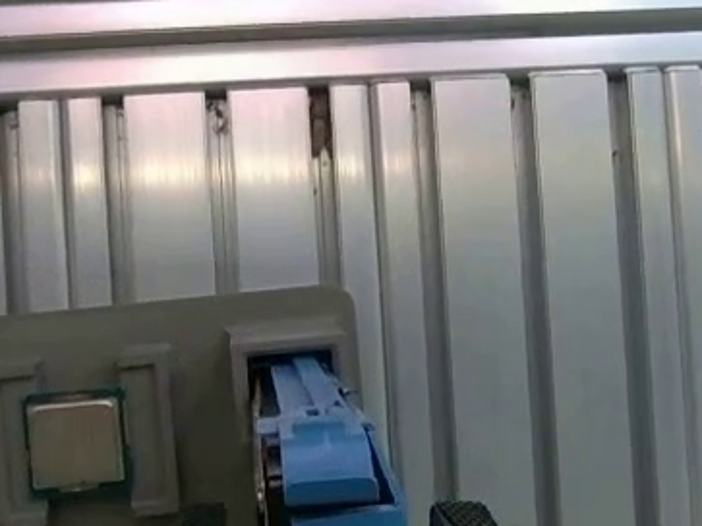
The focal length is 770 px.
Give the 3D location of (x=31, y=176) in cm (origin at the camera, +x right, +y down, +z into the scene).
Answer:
(-12.2, -3.3, 28.3)

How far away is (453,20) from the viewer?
0.992 feet

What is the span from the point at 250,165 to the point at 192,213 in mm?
29

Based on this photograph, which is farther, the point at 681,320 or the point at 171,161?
the point at 681,320

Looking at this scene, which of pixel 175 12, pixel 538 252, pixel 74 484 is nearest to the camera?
pixel 74 484

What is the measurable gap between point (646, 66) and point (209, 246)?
189 mm

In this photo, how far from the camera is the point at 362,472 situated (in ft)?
0.447

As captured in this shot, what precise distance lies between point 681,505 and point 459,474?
3.60 inches

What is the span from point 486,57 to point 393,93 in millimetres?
40

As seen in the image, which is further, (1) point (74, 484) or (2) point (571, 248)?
(2) point (571, 248)

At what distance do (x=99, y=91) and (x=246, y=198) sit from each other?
0.230 feet

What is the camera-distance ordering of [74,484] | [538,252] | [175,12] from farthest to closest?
1. [538,252]
2. [175,12]
3. [74,484]

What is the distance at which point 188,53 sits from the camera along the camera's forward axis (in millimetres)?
291

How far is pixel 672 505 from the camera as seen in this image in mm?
318

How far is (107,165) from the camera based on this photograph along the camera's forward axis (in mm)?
290

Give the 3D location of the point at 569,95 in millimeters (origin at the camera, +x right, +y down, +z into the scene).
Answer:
(86, -67, 312)

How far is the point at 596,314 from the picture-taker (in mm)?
314

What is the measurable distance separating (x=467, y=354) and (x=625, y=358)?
2.54 inches

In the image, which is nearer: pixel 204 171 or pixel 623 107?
pixel 204 171

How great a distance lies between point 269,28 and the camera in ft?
0.961

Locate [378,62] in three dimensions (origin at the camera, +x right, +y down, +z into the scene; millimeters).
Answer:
(10, -78, 300)

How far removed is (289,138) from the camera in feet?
0.972

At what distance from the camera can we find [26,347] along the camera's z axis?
27.3cm
